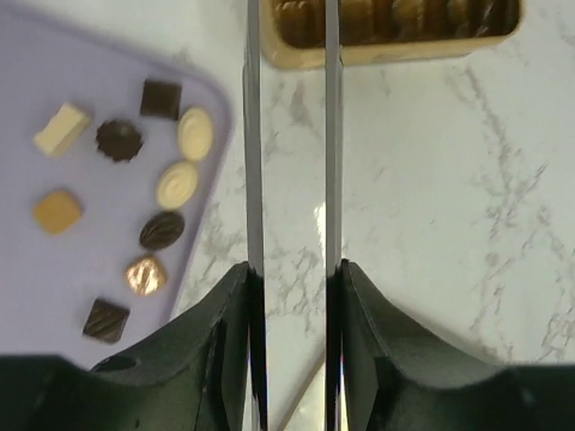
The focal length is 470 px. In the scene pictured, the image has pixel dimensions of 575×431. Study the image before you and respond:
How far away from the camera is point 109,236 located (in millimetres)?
345

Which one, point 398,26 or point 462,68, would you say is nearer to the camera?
point 398,26

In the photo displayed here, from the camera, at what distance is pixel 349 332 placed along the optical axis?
0.373 ft

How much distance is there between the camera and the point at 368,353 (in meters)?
0.083

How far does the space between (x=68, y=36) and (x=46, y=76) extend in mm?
31

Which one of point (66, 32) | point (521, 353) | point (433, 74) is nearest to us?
point (66, 32)

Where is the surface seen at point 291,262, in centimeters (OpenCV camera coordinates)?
(0.3, 3.8, 37.5)

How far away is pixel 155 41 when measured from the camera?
338 mm

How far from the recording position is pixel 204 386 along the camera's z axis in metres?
0.069

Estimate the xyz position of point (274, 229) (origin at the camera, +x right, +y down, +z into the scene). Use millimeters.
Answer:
(-10, 11, 370)

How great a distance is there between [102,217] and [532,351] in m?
0.389

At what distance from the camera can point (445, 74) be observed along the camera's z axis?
1.240 feet

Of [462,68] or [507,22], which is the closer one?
[507,22]

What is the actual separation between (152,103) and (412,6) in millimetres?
193

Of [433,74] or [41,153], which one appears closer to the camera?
[41,153]

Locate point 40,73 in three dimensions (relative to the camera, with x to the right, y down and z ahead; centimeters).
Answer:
(-17.0, -9.8, 32.4)

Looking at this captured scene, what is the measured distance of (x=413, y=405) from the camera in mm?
50

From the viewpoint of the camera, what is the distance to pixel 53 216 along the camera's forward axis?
0.331 m

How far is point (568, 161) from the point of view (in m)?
0.407

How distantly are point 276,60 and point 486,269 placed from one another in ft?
0.827

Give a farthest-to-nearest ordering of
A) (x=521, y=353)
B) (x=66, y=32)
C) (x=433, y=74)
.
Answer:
(x=521, y=353) → (x=433, y=74) → (x=66, y=32)

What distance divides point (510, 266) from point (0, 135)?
0.416 metres

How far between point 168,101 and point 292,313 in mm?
188
